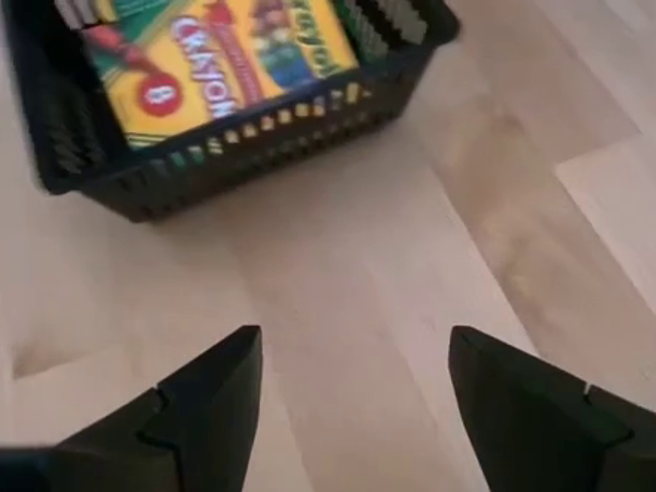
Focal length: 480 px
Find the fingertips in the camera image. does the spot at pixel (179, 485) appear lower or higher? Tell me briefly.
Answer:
In the camera image, the spot at pixel (179, 485) appears lower than the fingertips.
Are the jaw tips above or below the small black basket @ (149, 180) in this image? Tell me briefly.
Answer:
In the image, the jaw tips are below the small black basket @ (149, 180).
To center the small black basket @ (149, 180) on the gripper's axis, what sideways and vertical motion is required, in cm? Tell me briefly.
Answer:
Shift 7.1 centimetres left and 2.3 centimetres up.
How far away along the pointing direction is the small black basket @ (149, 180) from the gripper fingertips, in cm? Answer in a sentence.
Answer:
Along the gripper's pointing direction, the small black basket @ (149, 180) lies ahead of the fingertips by 7.5 centimetres.
